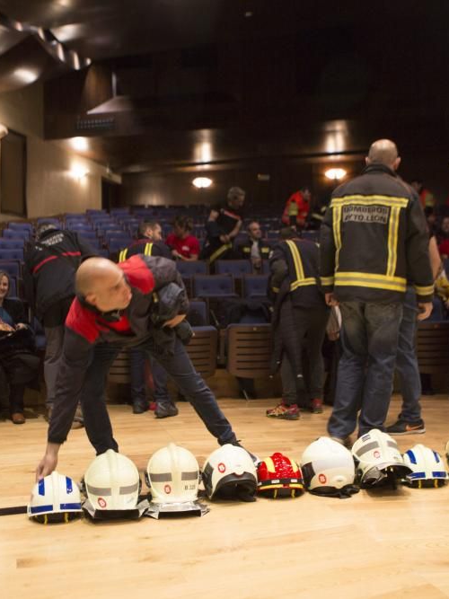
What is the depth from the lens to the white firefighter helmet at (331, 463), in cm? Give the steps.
Edges: (327, 436), (327, 496)
Real size across the view ~ 23.4 cm
Apparent size = 496 - 436 = 60 px
Focal length ~ 660 px
Distance from the camera = focal length * real size / apparent size = 660 * 23.4 / 60 = 257.4 cm
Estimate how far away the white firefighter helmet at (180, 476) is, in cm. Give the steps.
Edges: (175, 443), (175, 515)
Real size across the view ~ 26.5 cm
Apparent size = 515 - 443 = 72 px
Distance from the camera = focal length * real size / apparent size = 660 * 26.5 / 72 = 242.9 cm
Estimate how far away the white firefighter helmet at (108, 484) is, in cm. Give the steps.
Edges: (110, 449), (110, 516)
Real size across the view ~ 23.7 cm
Apparent size = 516 - 449 = 67 px
Distance from the camera = focal length * real size / apparent size = 660 * 23.7 / 67 = 233.5 cm
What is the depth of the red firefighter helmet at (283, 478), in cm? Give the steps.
Edges: (257, 475), (302, 475)
Real size across the view ~ 17.8 cm
Apparent size = 302 - 257 = 45 px
Distance from the camera = focal length * real size / apparent size = 660 * 17.8 / 45 = 261.1 cm
